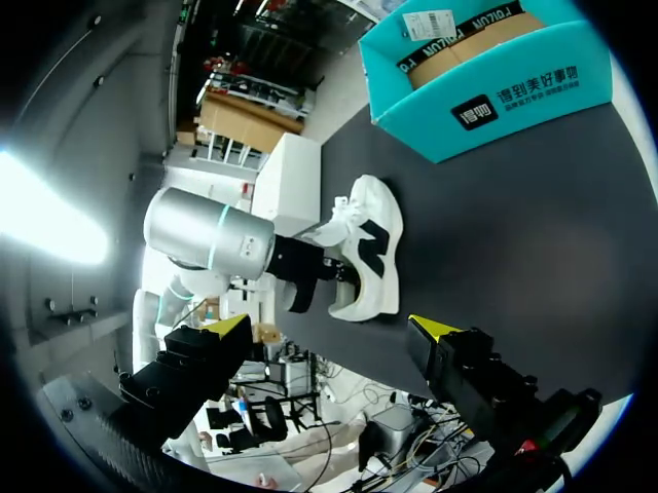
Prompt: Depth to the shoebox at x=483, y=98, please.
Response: About 17.0 centimetres from the camera.

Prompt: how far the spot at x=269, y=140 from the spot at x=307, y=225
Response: Close to 324.5 centimetres.

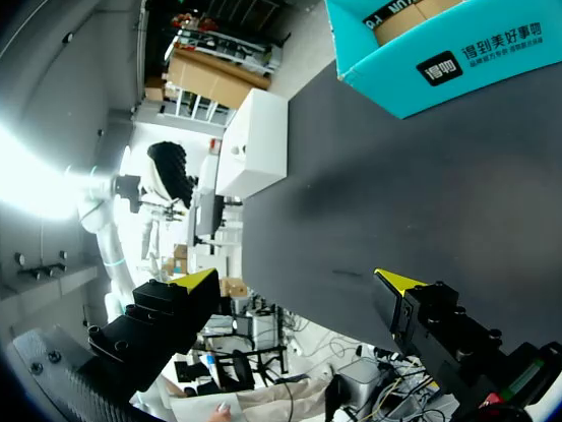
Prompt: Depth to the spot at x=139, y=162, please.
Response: About 406.3 centimetres from the camera.

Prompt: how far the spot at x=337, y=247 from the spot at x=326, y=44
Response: Close to 236.5 centimetres.

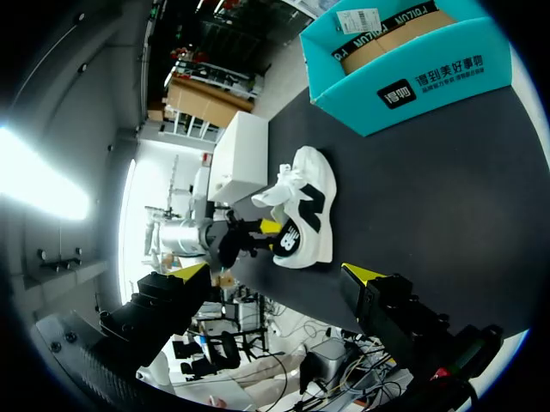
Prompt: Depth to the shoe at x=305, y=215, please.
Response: About 36.4 centimetres from the camera.

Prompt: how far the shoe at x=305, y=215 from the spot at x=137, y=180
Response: Close to 501.3 centimetres.

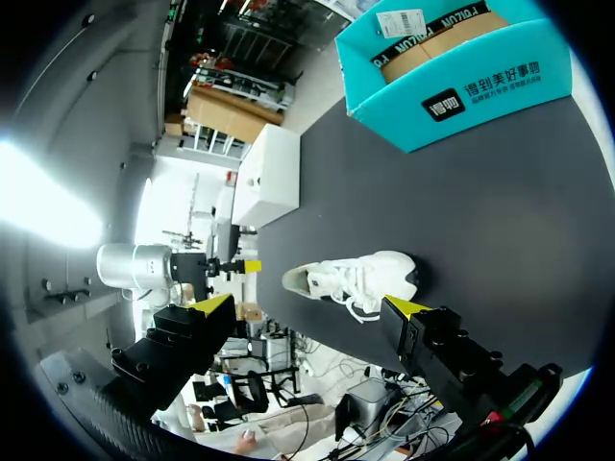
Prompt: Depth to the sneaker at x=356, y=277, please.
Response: About 31.5 centimetres from the camera.

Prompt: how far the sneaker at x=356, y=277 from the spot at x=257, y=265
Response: Close to 19.5 centimetres.

